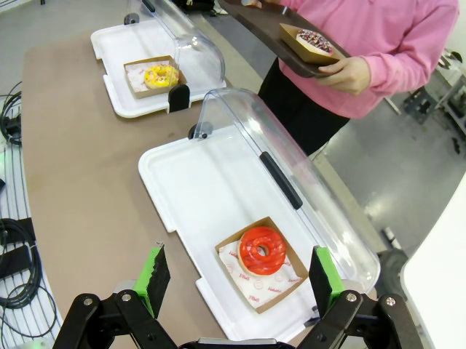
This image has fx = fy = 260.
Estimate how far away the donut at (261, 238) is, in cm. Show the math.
Actual size ≈ 9.1 cm
Opposite edges: (262, 226), (262, 275)
Size in the image = 275 - 226 = 49 px
Distance = focal length · actual size / size in the image = 260 · 9.1 / 49 = 48.3 cm
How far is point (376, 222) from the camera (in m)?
1.806
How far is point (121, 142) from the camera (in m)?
0.552
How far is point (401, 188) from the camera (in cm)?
206.3
